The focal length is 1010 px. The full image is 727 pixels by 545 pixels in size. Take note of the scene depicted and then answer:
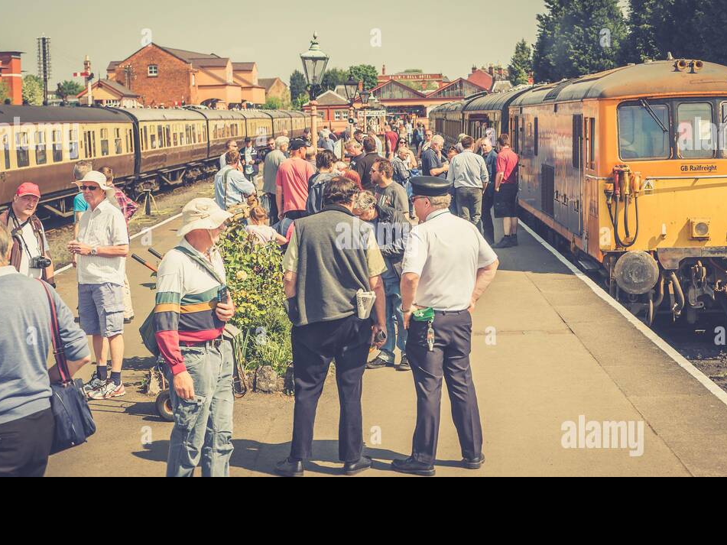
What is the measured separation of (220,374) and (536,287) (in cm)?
848

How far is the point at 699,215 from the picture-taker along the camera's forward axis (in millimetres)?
12376

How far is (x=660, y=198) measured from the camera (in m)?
12.5

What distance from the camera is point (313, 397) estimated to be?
6974mm

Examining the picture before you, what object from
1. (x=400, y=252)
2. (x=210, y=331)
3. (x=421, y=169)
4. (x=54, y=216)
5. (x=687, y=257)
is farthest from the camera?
(x=54, y=216)

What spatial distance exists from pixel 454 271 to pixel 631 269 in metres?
5.80

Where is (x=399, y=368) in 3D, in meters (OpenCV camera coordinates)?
(0.36, 0.95, 10.00)

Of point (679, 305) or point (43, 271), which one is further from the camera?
point (679, 305)

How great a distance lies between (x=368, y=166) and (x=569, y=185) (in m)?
3.36

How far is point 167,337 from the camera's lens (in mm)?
5801

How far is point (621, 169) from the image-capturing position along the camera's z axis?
12396 millimetres

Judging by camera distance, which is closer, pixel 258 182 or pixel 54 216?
pixel 54 216

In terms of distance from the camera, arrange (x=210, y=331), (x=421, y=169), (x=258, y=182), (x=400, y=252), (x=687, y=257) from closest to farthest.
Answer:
1. (x=210, y=331)
2. (x=400, y=252)
3. (x=687, y=257)
4. (x=421, y=169)
5. (x=258, y=182)

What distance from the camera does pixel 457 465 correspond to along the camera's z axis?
23.6 feet

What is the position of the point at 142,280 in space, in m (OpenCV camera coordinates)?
(-3.35, 0.12, 15.36)

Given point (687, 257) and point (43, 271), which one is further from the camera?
point (687, 257)

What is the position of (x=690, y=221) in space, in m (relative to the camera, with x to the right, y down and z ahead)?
(4.04, -0.63, 12.39)

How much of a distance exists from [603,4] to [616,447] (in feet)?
202

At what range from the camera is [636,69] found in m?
13.5

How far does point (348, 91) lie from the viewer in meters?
26.1

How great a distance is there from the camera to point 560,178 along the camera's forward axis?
52.0 feet

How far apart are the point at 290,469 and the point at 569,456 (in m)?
2.03
